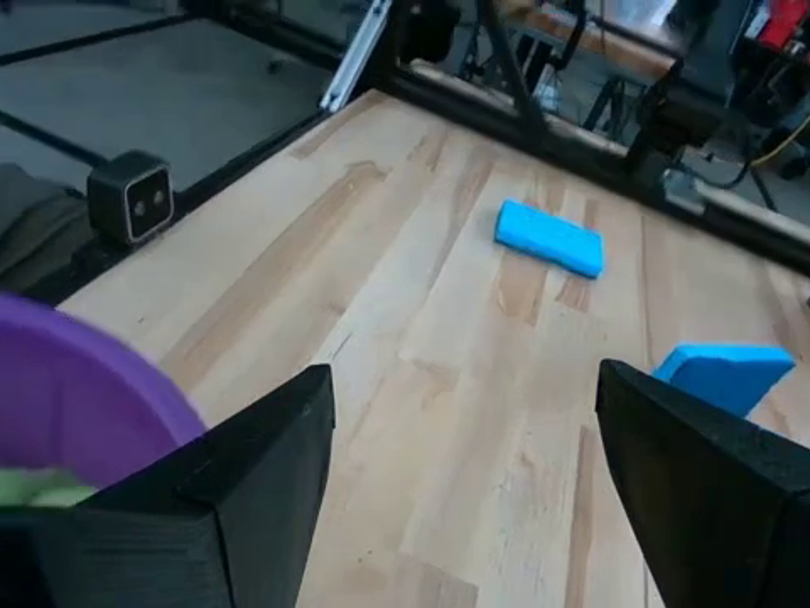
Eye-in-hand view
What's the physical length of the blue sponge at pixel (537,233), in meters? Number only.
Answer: 0.105
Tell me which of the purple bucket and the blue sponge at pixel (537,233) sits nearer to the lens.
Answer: purple bucket
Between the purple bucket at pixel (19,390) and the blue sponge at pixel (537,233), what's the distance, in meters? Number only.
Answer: 0.434
